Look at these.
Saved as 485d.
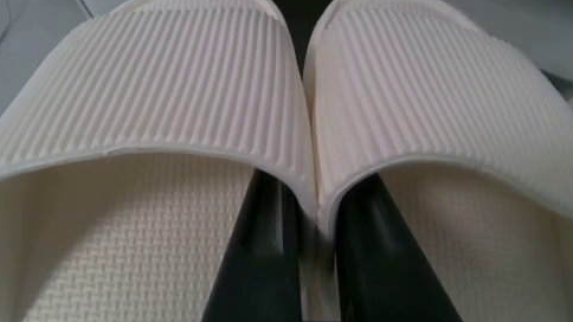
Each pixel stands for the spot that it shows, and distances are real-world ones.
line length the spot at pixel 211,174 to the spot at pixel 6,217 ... 65 mm
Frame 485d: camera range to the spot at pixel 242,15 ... 150 mm
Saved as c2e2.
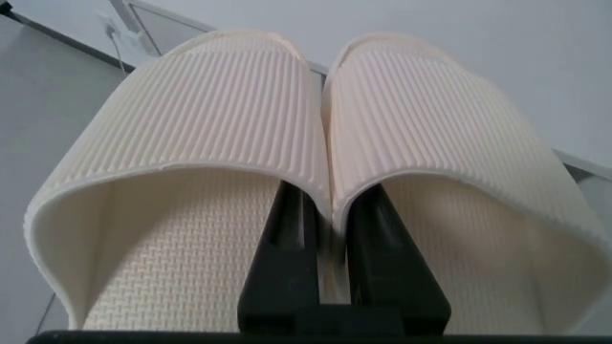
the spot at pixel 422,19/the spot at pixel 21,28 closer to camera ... the spot at pixel 422,19
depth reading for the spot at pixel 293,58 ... 159 mm
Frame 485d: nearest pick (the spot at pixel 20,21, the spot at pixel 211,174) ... the spot at pixel 211,174
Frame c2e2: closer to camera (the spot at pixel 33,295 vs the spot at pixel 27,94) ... the spot at pixel 33,295
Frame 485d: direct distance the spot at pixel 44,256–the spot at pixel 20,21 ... 1358 mm
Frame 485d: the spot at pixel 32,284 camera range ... 126 mm
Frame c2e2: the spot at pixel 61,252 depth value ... 119 mm
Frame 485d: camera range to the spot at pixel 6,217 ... 122 mm
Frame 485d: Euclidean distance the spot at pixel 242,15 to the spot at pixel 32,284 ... 119 mm
